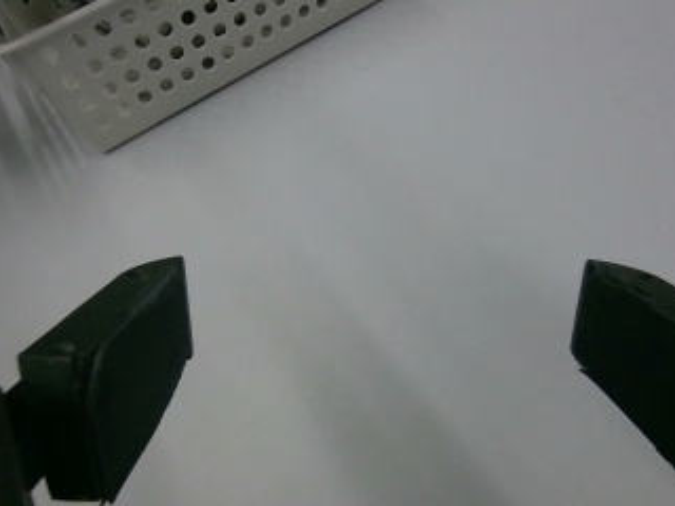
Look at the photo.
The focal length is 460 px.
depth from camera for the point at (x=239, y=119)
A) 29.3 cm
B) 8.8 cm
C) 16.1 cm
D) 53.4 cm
A
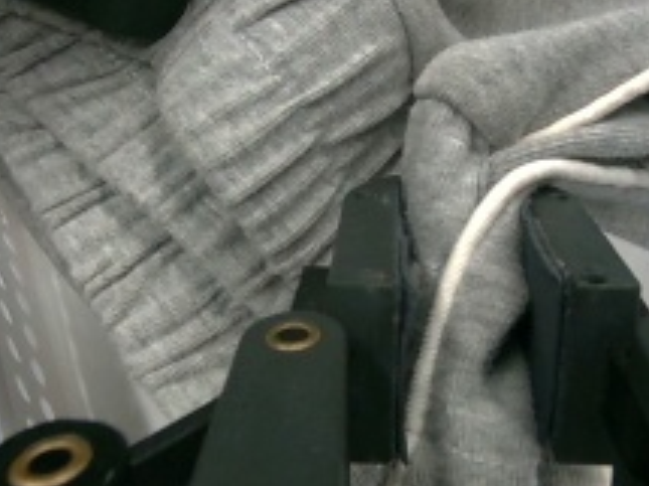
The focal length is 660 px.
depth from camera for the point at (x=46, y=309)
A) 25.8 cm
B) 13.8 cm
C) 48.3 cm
A
